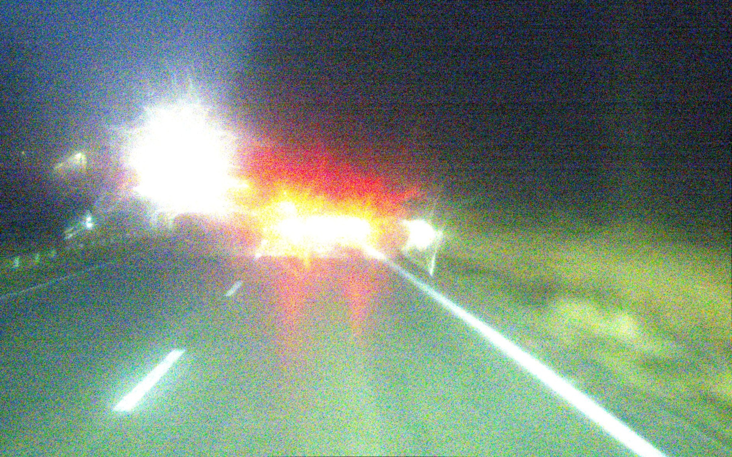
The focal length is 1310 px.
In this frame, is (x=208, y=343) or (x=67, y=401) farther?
(x=208, y=343)

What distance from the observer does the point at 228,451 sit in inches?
315

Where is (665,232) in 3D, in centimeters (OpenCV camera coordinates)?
(539, 16, 2334)

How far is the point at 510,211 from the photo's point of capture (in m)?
46.1

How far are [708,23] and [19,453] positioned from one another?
1958 cm

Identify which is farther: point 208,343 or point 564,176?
point 564,176

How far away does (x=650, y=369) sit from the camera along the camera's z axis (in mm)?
10928

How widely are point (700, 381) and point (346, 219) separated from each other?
19888 millimetres

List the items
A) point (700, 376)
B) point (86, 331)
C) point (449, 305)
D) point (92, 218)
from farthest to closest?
point (92, 218) > point (449, 305) > point (86, 331) > point (700, 376)

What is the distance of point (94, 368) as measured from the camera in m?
12.4

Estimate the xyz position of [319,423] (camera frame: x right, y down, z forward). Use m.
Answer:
(-0.31, 1.38, 9.10)

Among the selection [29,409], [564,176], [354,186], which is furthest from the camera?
[564,176]

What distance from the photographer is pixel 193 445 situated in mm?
8460

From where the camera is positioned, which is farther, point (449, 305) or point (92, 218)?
point (92, 218)

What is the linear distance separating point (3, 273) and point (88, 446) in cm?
1749

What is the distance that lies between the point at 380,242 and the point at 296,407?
19666mm

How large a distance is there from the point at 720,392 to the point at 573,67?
26099 mm

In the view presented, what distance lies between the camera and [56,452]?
805cm

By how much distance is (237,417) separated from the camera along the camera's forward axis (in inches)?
377

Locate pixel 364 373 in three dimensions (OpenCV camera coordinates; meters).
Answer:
(0.01, 1.31, 11.50)

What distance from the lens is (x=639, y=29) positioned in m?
24.1

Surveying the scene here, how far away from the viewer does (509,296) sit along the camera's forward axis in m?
18.7

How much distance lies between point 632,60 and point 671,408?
15784 millimetres
